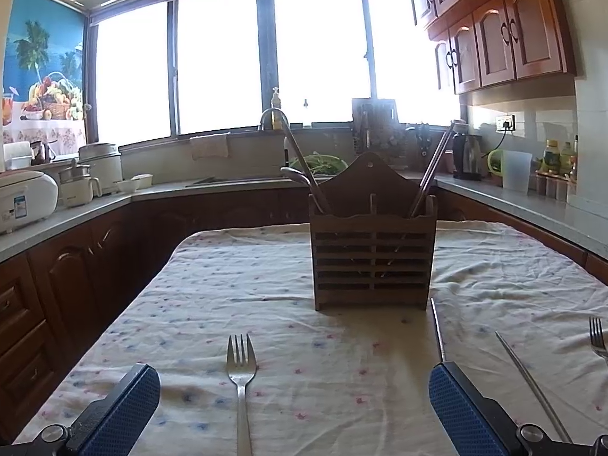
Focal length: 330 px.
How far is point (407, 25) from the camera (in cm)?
164.8
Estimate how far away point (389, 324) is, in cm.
35.2
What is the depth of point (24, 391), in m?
0.678
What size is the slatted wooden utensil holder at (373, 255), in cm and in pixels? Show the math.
Physical size ≈ 18.9 cm
Edge pixels: (372, 153), (373, 305)
Apparent size = √((373 - 372)² + (305 - 153)²) = 152 px
